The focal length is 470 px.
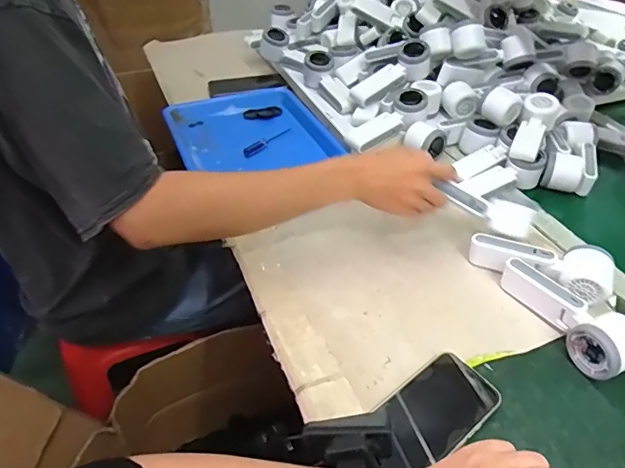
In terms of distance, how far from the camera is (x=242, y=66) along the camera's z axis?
46.72 inches

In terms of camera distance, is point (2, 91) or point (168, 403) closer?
point (2, 91)

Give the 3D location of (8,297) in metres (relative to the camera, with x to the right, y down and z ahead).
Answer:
(-0.727, 0.152, 1.198)

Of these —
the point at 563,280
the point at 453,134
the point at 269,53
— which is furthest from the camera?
the point at 269,53

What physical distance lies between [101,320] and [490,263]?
615 mm

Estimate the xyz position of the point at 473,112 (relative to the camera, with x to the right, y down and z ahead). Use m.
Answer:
(0.296, -0.222, 0.848)

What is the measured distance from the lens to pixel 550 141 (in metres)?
0.795

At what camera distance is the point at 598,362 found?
0.474 meters

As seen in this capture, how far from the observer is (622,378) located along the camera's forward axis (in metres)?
0.487

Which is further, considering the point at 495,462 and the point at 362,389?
the point at 362,389

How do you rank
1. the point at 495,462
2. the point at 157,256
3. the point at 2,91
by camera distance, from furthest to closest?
the point at 157,256 → the point at 2,91 → the point at 495,462

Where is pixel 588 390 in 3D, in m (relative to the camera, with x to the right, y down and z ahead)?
(0.289, 0.164, 0.477)

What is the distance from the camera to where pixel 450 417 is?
44.5 cm

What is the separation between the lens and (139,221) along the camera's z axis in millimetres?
514

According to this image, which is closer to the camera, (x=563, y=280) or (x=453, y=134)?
(x=563, y=280)

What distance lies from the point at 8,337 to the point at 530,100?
141.8cm

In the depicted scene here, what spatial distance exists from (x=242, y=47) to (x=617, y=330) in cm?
101.6

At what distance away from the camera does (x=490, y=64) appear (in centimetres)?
90.5

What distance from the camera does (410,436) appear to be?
1.422 ft

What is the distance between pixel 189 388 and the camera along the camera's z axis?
96.4cm

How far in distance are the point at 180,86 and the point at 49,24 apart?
0.787m

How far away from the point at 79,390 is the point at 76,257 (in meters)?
0.316

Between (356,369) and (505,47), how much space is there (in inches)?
28.09
